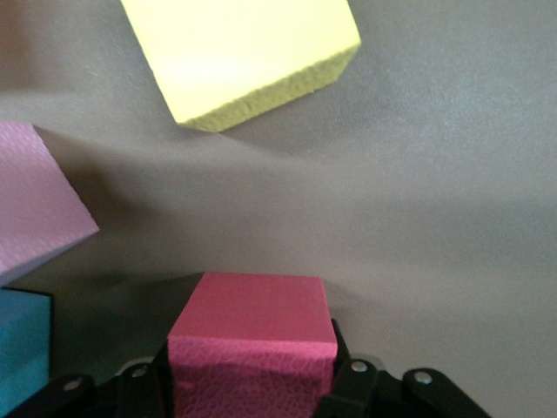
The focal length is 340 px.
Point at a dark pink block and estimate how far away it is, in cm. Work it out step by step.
Pixel: (252, 341)
Edge pixels: (168, 345), (336, 345)
Span in the image = 336 - 168 = 168 px
Actual span ≈ 5.7 cm
Distance from the camera = focal length × actual span / span in the image = 340 × 5.7 / 168 = 11.5 cm
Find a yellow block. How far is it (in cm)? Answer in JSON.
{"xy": [229, 60], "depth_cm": 9.6}
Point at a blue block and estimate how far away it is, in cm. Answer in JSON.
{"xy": [23, 309], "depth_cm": 15.8}
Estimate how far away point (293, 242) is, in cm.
16.5
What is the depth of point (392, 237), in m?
0.164
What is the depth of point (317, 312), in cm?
13.5
